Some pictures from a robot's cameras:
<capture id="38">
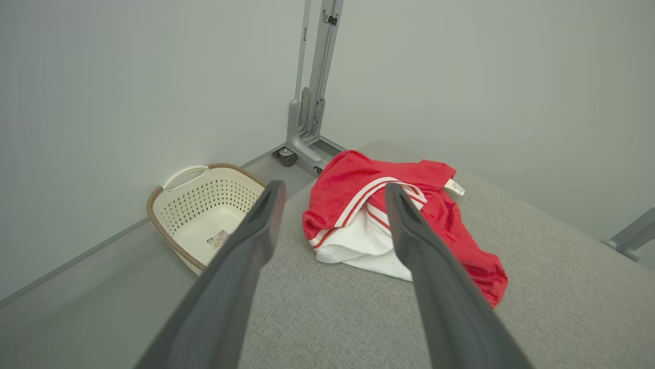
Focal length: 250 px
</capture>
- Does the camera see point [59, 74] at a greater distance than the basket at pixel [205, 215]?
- No.
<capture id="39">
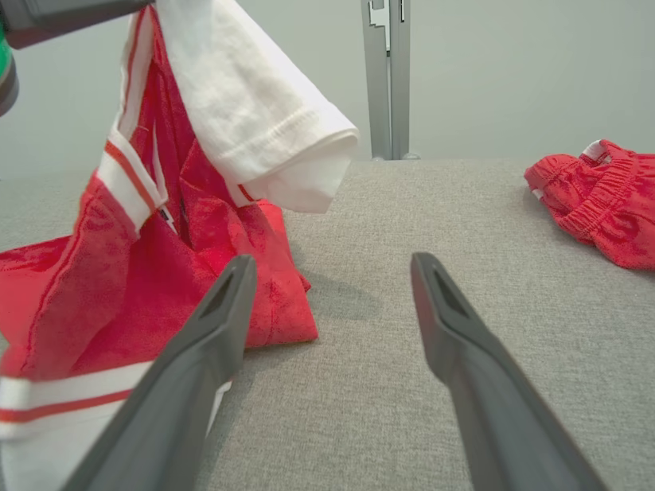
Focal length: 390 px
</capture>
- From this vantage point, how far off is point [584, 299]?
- Estimated at 22.6 cm.
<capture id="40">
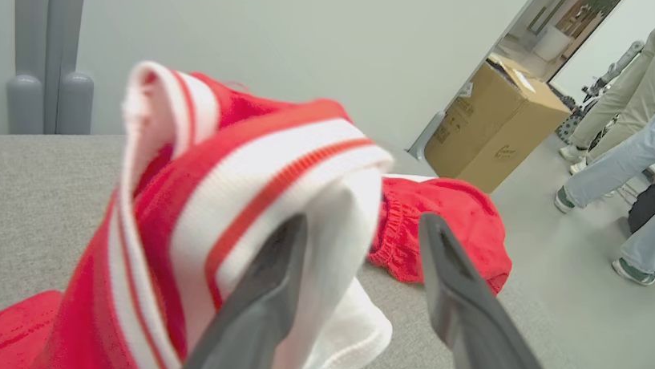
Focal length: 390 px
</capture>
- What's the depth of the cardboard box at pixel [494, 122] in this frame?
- Approximately 105.4 cm.
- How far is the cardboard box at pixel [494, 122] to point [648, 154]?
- Approximately 100.3 cm.
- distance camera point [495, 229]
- 40.9 cm.
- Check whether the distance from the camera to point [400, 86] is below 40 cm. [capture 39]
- No.
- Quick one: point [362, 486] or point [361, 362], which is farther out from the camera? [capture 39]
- Point [361, 362], it's more distant.
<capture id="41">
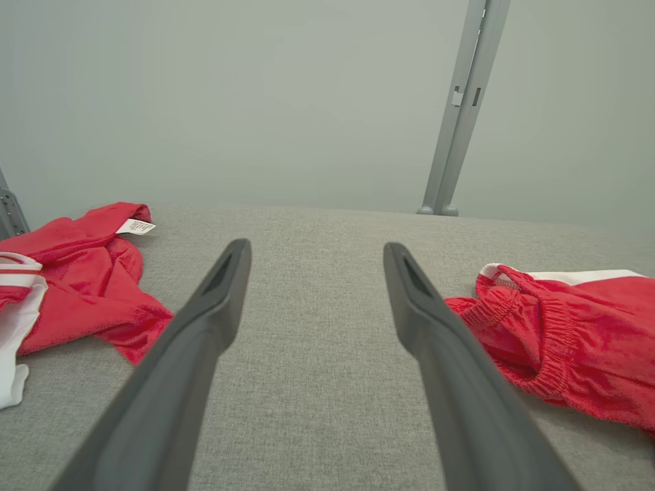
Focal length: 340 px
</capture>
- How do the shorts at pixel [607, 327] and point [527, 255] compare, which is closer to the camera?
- Looks like the shorts at pixel [607, 327].
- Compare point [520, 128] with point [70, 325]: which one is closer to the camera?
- The nearer one is point [70, 325].
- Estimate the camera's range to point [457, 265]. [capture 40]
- The camera is 8.6 cm from point [457, 265].
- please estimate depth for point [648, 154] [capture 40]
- That's 153.6 cm.
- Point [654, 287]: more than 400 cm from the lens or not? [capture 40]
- No.
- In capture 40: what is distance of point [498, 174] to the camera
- Somewhere near 125.0 cm.
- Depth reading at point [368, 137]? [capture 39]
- I'd estimate 71.1 cm.
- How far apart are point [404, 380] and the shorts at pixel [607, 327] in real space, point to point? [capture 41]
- roughly 12.7 cm
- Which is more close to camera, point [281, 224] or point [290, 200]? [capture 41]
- Point [281, 224] is the nearer one.
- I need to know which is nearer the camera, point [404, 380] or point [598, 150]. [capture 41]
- The nearer one is point [404, 380].
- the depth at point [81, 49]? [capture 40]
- 52.8 cm, roughly.
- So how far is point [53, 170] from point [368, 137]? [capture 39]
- Close to 73.7 cm.
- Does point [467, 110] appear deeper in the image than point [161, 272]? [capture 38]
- Yes.
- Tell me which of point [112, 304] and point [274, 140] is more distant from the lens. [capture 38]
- The farther one is point [274, 140].
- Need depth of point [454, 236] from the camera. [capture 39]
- It's roughly 28.8 cm from the lens.
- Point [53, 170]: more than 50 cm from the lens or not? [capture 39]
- Yes.
